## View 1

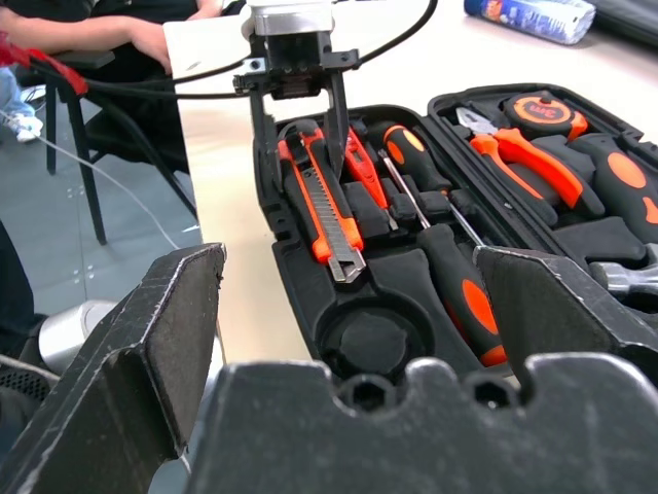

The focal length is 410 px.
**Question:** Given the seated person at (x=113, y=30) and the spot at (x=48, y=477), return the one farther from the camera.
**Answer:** the seated person at (x=113, y=30)

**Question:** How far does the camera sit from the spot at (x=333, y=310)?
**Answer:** 21.2 centimeters

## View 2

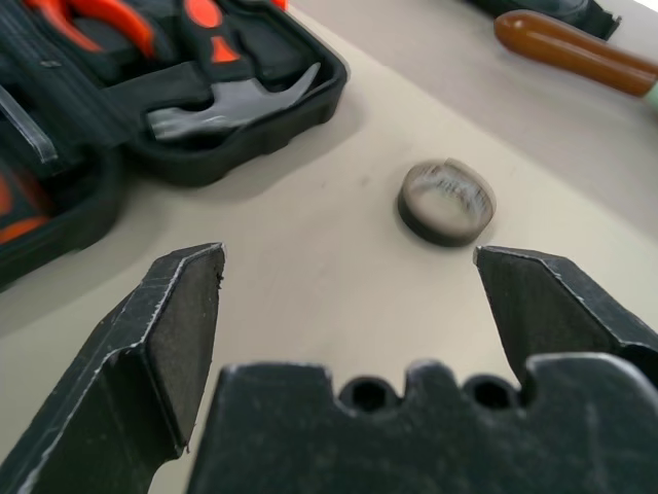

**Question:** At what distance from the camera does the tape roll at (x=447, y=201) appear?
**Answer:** 22.4 centimeters

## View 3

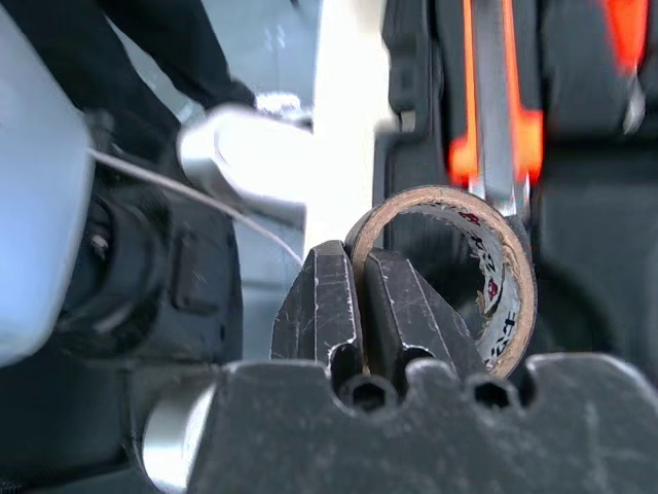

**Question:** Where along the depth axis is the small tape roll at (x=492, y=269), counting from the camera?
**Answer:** 10.6 centimeters

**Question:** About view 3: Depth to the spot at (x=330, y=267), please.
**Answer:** 7.8 centimeters

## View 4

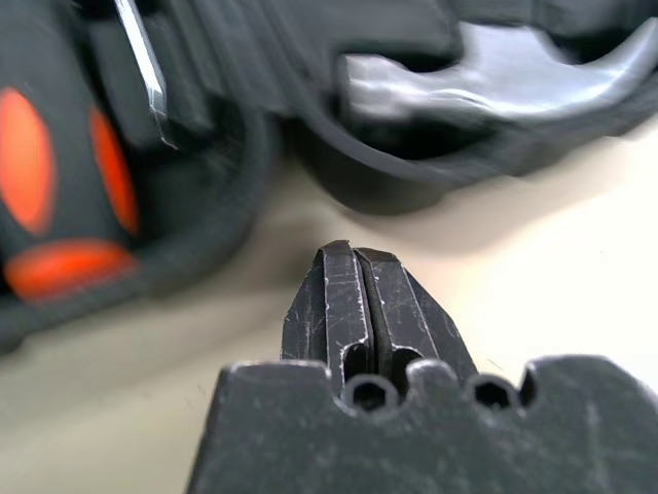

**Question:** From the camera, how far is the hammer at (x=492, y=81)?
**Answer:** 11.2 centimeters

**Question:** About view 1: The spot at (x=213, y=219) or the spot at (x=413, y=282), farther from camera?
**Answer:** the spot at (x=213, y=219)

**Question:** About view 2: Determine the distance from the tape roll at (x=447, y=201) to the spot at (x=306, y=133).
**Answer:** 9.4 centimeters

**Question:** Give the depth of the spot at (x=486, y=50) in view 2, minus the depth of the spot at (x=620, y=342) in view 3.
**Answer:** 25.2 centimeters

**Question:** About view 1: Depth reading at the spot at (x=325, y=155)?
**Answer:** 28.4 centimeters

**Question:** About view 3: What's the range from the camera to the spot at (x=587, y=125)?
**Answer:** 12.6 centimeters

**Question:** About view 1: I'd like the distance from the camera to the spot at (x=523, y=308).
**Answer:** 8.3 centimeters

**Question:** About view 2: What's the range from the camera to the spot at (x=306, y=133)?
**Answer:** 25.0 centimeters

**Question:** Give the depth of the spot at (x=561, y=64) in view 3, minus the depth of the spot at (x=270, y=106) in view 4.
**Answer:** 3.5 centimeters

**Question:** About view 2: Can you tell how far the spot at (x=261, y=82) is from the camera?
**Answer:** 24.3 centimeters

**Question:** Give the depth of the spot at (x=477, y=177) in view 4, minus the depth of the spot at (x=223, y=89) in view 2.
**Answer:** -13.0 centimeters

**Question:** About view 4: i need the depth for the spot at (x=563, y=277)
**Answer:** 11.2 centimeters

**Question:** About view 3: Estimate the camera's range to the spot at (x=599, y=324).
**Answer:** 10.8 centimeters

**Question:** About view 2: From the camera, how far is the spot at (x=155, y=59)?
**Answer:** 23.1 centimeters

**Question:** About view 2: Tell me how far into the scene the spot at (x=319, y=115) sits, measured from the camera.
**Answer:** 24.1 centimeters

